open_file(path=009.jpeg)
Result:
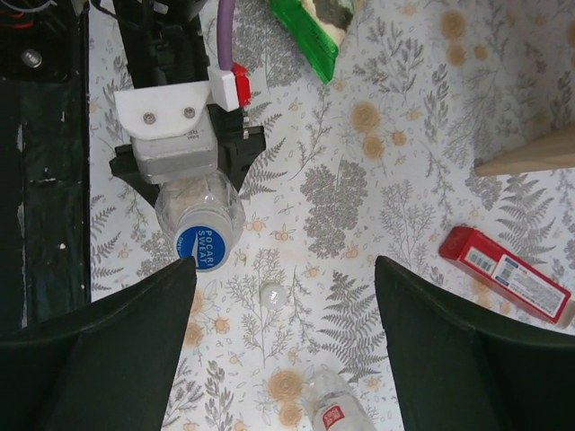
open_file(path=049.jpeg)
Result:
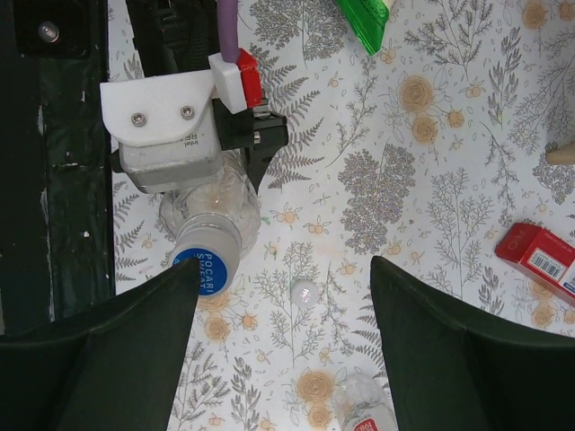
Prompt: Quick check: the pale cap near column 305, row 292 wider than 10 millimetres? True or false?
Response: true

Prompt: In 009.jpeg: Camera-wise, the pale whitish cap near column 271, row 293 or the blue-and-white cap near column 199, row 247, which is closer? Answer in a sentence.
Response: The blue-and-white cap is nearer.

